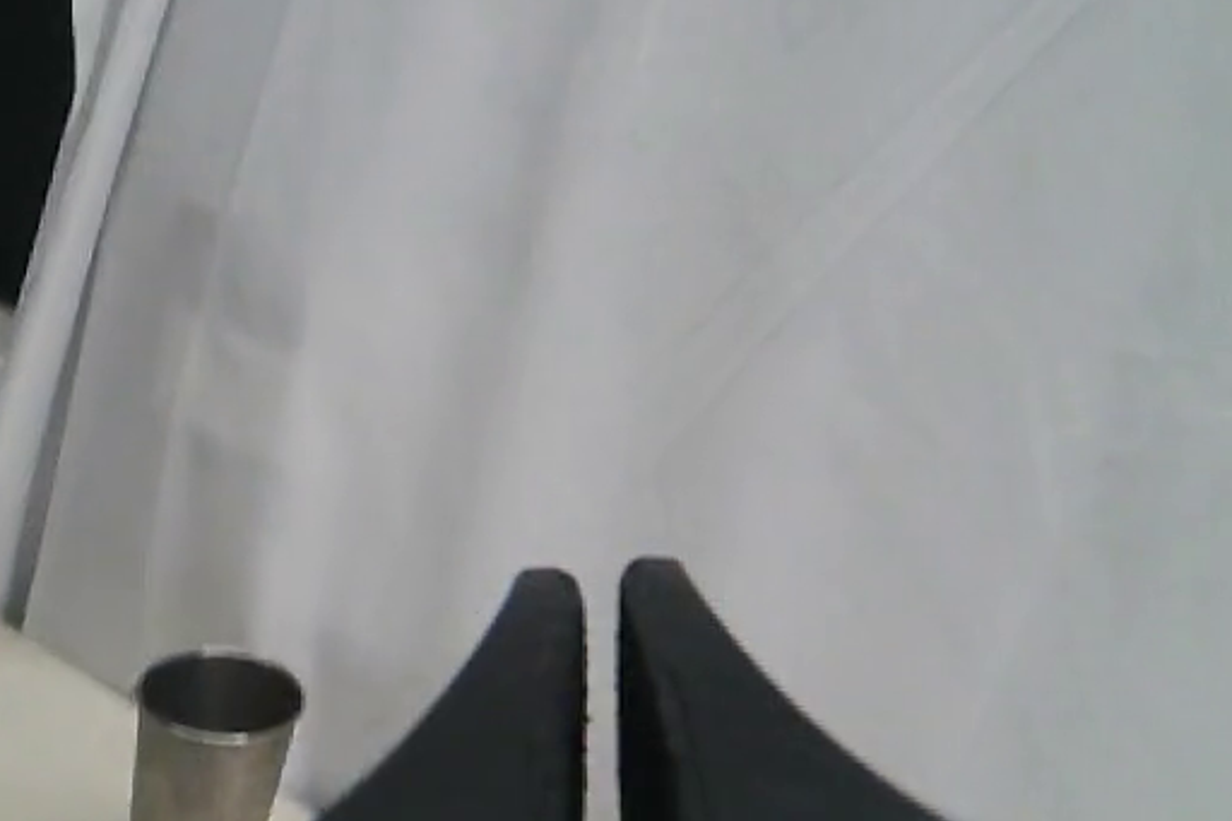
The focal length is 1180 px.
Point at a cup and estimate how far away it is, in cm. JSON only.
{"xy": [212, 769], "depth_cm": 62.4}
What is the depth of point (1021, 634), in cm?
58.3
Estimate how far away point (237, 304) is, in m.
0.73
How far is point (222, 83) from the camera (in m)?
0.70
